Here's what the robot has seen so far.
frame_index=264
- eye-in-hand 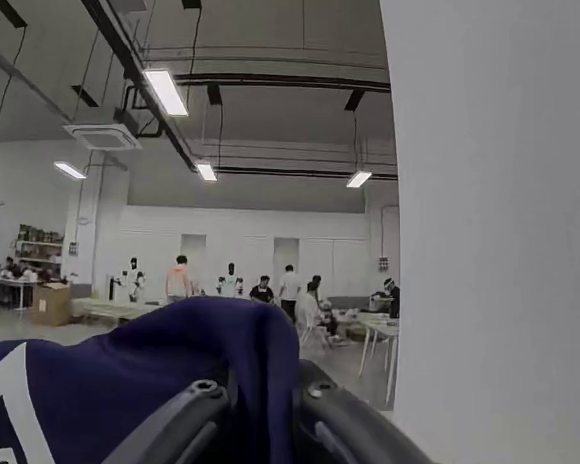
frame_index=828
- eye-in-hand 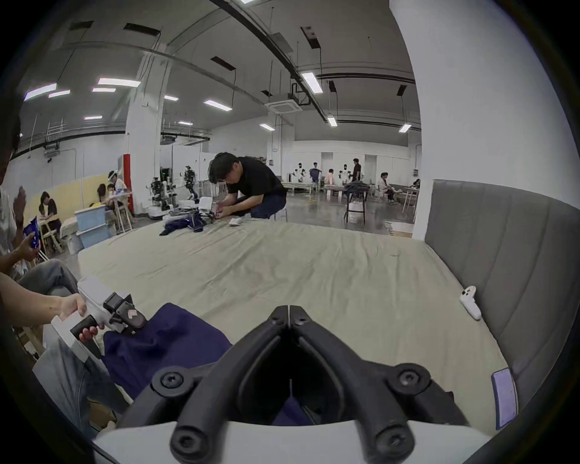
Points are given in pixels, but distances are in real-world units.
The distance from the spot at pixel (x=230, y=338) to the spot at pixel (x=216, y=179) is 113 cm.
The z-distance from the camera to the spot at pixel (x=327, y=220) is 334 cm.
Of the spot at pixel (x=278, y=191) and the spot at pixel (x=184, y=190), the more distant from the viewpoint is the spot at pixel (x=184, y=190).
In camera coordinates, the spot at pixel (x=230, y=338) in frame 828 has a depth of 30 cm.
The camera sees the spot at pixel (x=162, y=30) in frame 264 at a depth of 544 cm.
